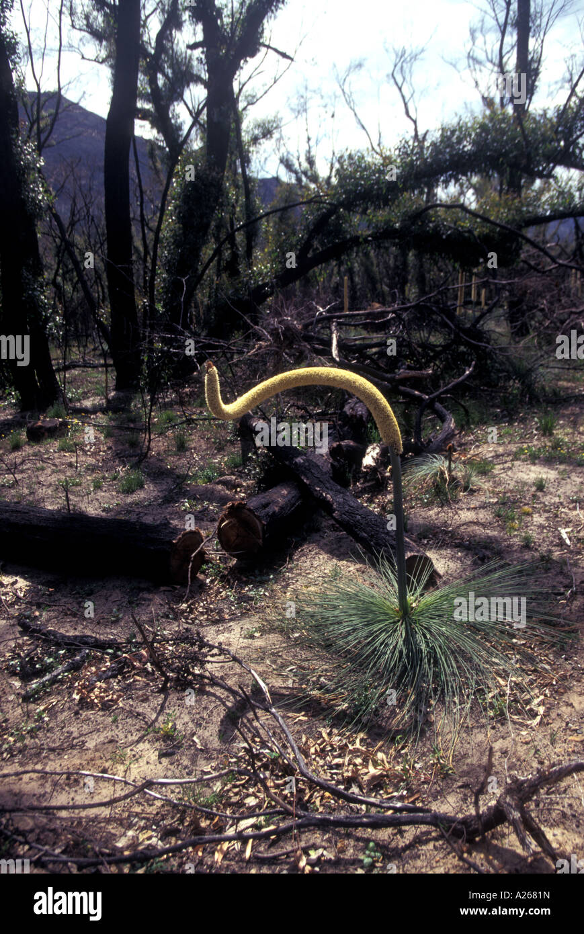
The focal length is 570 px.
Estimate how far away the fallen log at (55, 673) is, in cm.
322.1
